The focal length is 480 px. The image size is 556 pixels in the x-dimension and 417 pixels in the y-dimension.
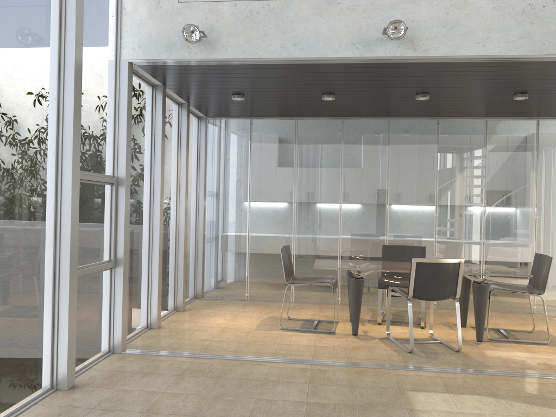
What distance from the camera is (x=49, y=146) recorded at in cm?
342

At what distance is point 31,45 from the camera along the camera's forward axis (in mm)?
3197

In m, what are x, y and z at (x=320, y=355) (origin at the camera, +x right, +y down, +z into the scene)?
(0.40, 1.37, 4.49)

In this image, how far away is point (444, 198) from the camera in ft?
22.2

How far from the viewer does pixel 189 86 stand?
5318 millimetres

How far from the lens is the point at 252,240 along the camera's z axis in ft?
23.1

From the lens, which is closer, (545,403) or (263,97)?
(545,403)

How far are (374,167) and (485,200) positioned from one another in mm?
1598

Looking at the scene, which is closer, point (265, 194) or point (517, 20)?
point (517, 20)

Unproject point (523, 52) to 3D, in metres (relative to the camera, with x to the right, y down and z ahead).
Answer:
(2.06, -1.31, 4.04)

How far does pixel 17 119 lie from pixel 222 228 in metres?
4.24

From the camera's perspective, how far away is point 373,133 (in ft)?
22.6

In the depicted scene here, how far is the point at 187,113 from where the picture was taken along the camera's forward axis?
20.5 feet

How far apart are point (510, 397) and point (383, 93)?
10.9ft

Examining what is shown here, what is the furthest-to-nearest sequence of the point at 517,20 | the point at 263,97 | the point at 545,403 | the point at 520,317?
the point at 520,317, the point at 263,97, the point at 517,20, the point at 545,403

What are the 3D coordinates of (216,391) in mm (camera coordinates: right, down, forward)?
(-455, 1354, 3558)

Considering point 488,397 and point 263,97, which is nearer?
point 488,397

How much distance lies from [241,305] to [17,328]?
381 cm

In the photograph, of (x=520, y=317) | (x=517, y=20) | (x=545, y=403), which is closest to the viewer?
(x=545, y=403)

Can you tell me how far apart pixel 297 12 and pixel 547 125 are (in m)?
4.29

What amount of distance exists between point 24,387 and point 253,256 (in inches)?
162

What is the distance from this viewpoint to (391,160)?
6.88m

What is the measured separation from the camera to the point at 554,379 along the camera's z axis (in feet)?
13.1
